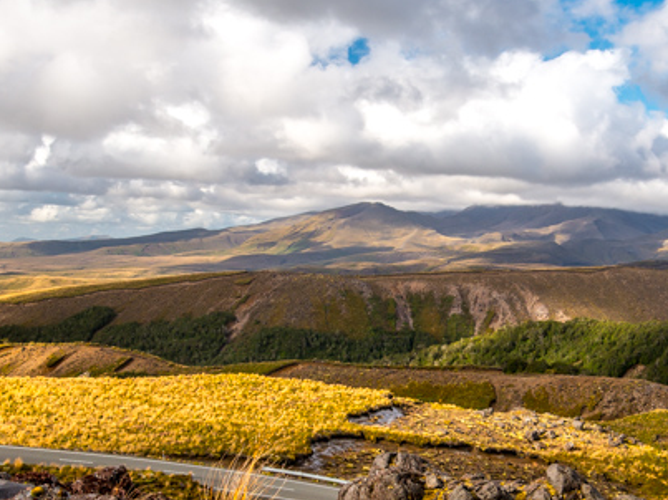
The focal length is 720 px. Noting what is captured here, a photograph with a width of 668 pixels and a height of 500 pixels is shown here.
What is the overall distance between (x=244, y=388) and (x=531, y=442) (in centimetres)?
1310

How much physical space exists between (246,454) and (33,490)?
51.3 feet

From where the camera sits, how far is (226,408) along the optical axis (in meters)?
27.2

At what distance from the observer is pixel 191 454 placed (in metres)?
21.4

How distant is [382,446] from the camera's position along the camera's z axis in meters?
23.3

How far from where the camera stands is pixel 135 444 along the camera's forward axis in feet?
72.5

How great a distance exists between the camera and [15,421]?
24.5 metres

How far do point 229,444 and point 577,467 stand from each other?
1119 centimetres

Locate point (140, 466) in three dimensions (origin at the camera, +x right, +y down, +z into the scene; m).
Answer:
(-5.06, 5.90, 19.68)

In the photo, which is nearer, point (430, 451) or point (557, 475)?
point (557, 475)

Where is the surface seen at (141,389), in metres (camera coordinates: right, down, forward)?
(-8.00, 6.18, 31.70)

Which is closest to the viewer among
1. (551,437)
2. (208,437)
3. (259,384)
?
(208,437)

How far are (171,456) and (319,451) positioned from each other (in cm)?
435

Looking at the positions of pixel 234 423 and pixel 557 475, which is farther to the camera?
pixel 234 423

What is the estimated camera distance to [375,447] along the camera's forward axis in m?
23.1

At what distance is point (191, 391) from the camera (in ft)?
104

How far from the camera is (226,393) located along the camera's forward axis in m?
31.3

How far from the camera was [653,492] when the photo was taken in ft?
66.8

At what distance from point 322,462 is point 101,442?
6725 millimetres

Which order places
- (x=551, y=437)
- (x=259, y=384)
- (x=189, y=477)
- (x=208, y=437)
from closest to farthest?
(x=189, y=477), (x=208, y=437), (x=551, y=437), (x=259, y=384)

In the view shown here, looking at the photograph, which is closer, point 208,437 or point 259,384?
point 208,437

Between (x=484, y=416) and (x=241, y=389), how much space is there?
35.8ft

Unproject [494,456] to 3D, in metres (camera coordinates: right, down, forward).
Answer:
(5.44, 7.00, 23.18)
